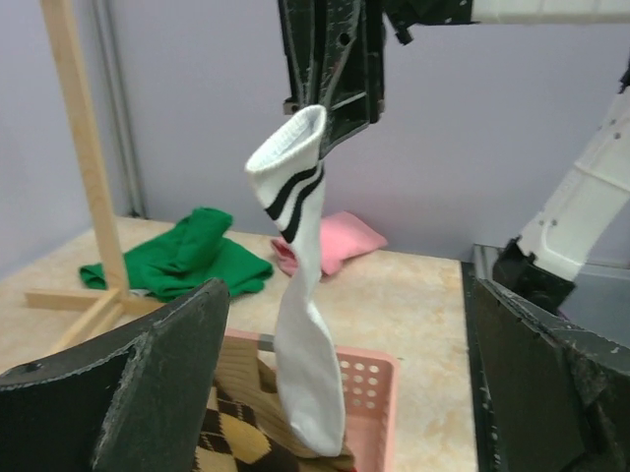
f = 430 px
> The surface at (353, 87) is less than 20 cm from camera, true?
Nope
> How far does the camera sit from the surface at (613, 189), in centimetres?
39.3 cm
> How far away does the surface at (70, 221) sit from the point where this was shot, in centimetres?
82.7 cm
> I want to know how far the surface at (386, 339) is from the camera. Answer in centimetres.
56.6 cm
